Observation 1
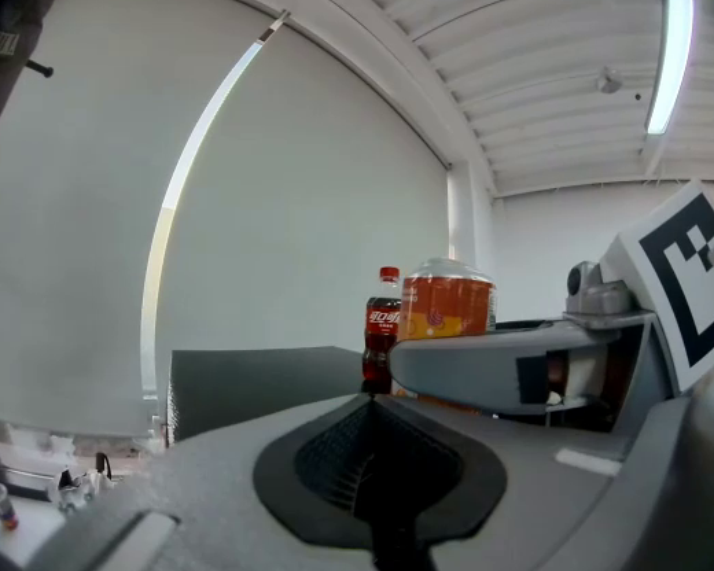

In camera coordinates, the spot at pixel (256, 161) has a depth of 24 in.
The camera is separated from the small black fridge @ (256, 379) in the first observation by 10 in.
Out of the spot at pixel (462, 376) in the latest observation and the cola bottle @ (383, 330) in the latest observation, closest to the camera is the spot at pixel (462, 376) in the latest observation.
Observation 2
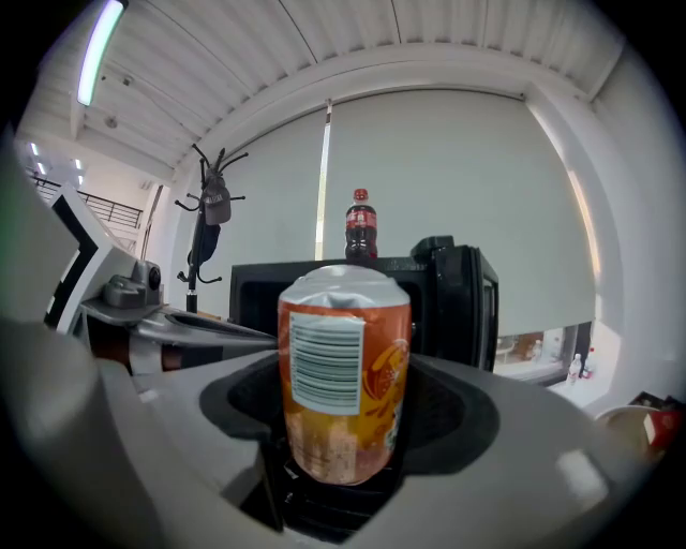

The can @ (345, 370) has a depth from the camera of 2 in.
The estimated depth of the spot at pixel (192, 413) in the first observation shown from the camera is 5 in.
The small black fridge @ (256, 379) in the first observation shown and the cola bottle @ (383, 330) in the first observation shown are 7 in apart.
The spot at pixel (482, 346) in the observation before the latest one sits 3 in from the camera.
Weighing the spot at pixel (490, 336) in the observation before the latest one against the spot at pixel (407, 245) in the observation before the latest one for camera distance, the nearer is the spot at pixel (490, 336) in the observation before the latest one.
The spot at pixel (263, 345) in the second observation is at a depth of 4 in.
